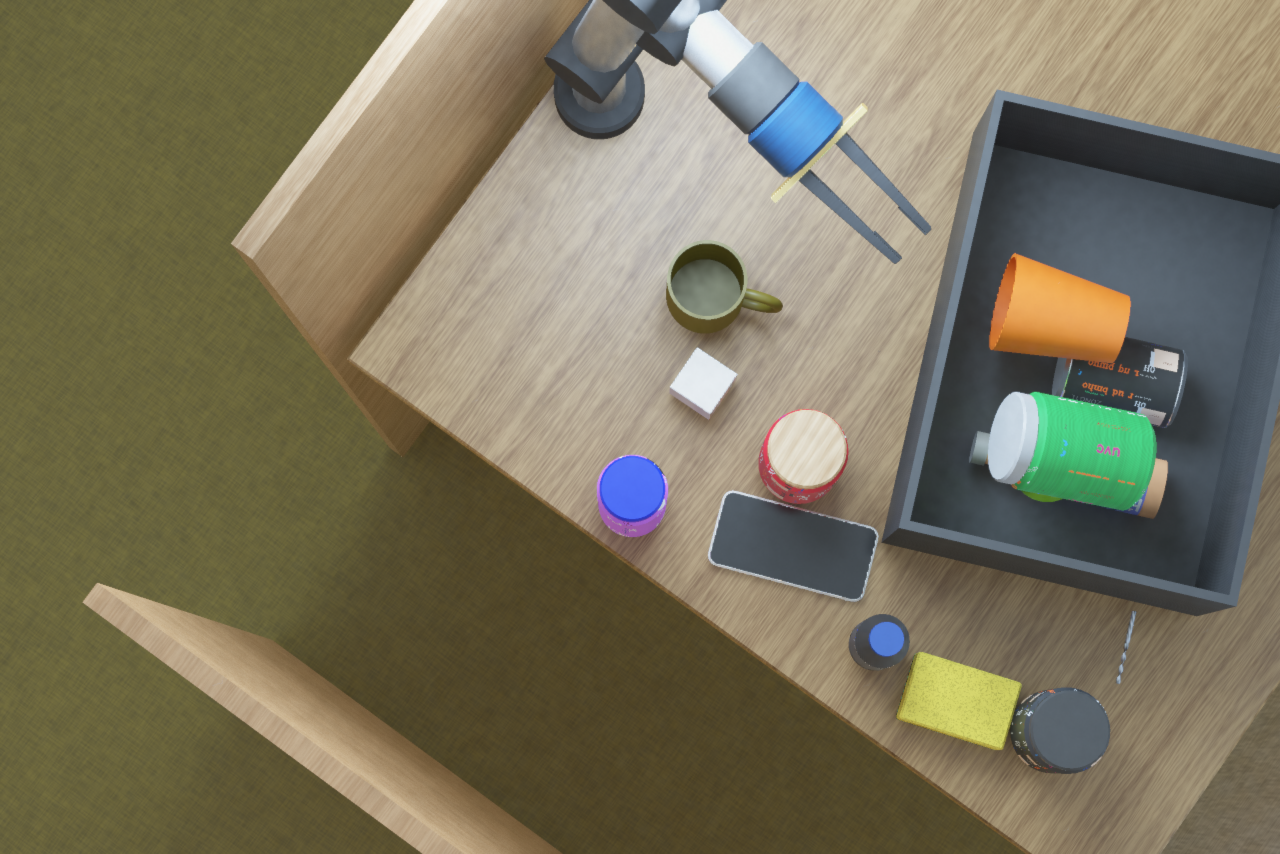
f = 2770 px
**camera to the cup at (x=1057, y=314) distance pls
Report lengths in metres.**
2.45 m

**Has the spot at pixel (x=631, y=286) got more than 1 m of space between it and the camera?**
Yes

**How far is the jar at (x=632, y=495) from me, looking through this camera, in metres?**
2.43 m

**How far away does the spot at pixel (x=1244, y=262) sit from the point where this was shot, in metres?**
2.60 m

**At what distance from the camera does the mug at (x=711, y=288) appear, in metres?**
2.60 m

**Please report the distance between the lens and the spot at pixel (x=597, y=71). Report lengths in metres.**
2.42 m

**1.3 m: is the spot at pixel (x=1118, y=539) farther than that from the camera?**
Yes

